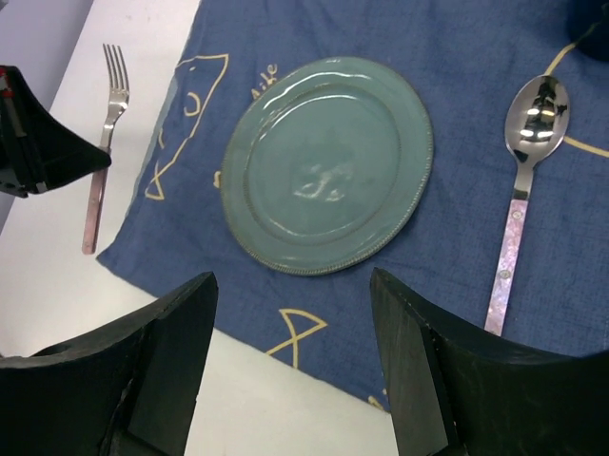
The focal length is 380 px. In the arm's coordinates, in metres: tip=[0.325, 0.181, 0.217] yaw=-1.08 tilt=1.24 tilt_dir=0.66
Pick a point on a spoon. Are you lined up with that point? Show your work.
Spoon: pixel (538, 114)
Spot straight below the gripper: (403, 318)
Error right in the picture ~ 0.120 m
Error up in the picture ~ 0.141 m
Picture right, in the arm's axes = (cos(yaw), sin(yaw)) = (cos(-1.08), sin(-1.08)) = (0.471, -0.882)
Picture up, in the arm's axes = (-sin(yaw), cos(yaw)) = (0.882, 0.471)
Move = error right * picture right + error up * picture up = 0.120 * (0.471, -0.882) + 0.141 * (0.882, 0.471) = (0.181, -0.039) m
Goal = tip + move = (0.325, 0.181) + (0.181, -0.039) = (0.506, 0.142) m
Distance to move = sqrt(0.181**2 + (-0.039)**2) = 0.185 m
Lined up (within 0.02 m)? 0.185 >= 0.02, so no
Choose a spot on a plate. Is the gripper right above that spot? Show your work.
Plate: pixel (326, 165)
Spot straight below the gripper: (403, 318)
Error right in the picture ~ -0.056 m
Error up in the picture ~ 0.147 m
Picture right, in the arm's axes = (cos(yaw), sin(yaw)) = (cos(-1.08), sin(-1.08)) = (0.471, -0.882)
Picture up, in the arm's axes = (-sin(yaw), cos(yaw)) = (0.882, 0.471)
Move = error right * picture right + error up * picture up = -0.056 * (0.471, -0.882) + 0.147 * (0.882, 0.471) = (0.103, 0.119) m
Goal = tip + move = (0.325, 0.181) + (0.103, 0.119) = (0.428, 0.300) m
Distance to move = sqrt(0.103**2 + 0.119**2) = 0.157 m
Lined up (within 0.02 m)? 0.157 >= 0.02, so no
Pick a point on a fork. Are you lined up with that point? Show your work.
Fork: pixel (117, 70)
Spot straight below the gripper: (403, 318)
Error right in the picture ~ -0.245 m
Error up in the picture ~ 0.259 m
Picture right, in the arm's axes = (cos(yaw), sin(yaw)) = (cos(-1.08), sin(-1.08)) = (0.471, -0.882)
Picture up, in the arm's axes = (-sin(yaw), cos(yaw)) = (0.882, 0.471)
Move = error right * picture right + error up * picture up = -0.245 * (0.471, -0.882) + 0.259 * (0.882, 0.471) = (0.113, 0.338) m
Goal = tip + move = (0.325, 0.181) + (0.113, 0.338) = (0.438, 0.519) m
Distance to move = sqrt(0.113**2 + 0.338**2) = 0.356 m
Lined up (within 0.02 m)? 0.356 >= 0.02, so no
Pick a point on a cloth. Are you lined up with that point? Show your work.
Cloth: pixel (468, 54)
Spot straight below the gripper: (403, 318)
Error right in the picture ~ 0.082 m
Error up in the picture ~ 0.218 m
Picture right, in the arm's axes = (cos(yaw), sin(yaw)) = (cos(-1.08), sin(-1.08)) = (0.471, -0.882)
Picture up, in the arm's axes = (-sin(yaw), cos(yaw)) = (0.882, 0.471)
Move = error right * picture right + error up * picture up = 0.082 * (0.471, -0.882) + 0.218 * (0.882, 0.471) = (0.231, 0.030) m
Goal = tip + move = (0.325, 0.181) + (0.231, 0.030) = (0.556, 0.211) m
Distance to move = sqrt(0.231**2 + 0.030**2) = 0.233 m
Lined up (within 0.02 m)? 0.233 >= 0.02, so no
